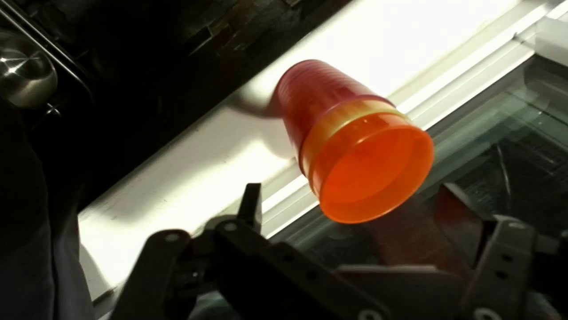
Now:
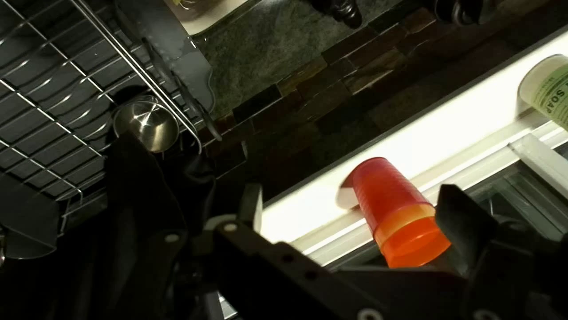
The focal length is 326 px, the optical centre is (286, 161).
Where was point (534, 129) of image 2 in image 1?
[551, 8]
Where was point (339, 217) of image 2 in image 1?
[279, 172]
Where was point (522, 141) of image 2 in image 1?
[535, 29]
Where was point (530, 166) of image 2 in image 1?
[555, 59]
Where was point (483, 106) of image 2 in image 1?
out of view
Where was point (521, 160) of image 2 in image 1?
[537, 53]
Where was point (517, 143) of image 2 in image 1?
[528, 32]
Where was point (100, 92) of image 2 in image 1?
out of view
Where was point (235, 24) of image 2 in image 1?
out of view
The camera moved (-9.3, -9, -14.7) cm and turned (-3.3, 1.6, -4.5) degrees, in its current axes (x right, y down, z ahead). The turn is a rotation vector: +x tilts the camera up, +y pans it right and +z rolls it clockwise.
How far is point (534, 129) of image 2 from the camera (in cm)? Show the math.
In image 1: (551, 8)
Lens distortion: small
Without the rotation = (551, 8) rotated by (3.3, -1.6, 4.5) degrees = (555, 10)
Shift in y = 10 - 129 = -119 px
Pixels from centre = 10 - 161 = -151 px
Depth = (focal length * move down - pixels from centre * move ahead) / shift = (326 * (-9) - (-151) * (-14.7)) / (-119) = (-2934 - 2219.7) / (-119) = -5153.7 / (-119) = 43.3 cm
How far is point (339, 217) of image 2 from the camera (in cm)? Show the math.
In image 1: (279, 172)
Lens distortion: small
Without the rotation = (279, 172) rotated by (3.3, -1.6, 4.5) degrees = (270, 152)
Shift in x = 270 - 339 = -69 px
Pixels from centre = 270 - 286 = -16 px
Depth = (focal length * move right - pixels from centre * move ahead) / shift = (326 * (-9.3) - (-16) * (-14.7)) / (-69) = (-3031.8 - 235.2) / (-69) = -3267 / (-69) = 47.3 cm
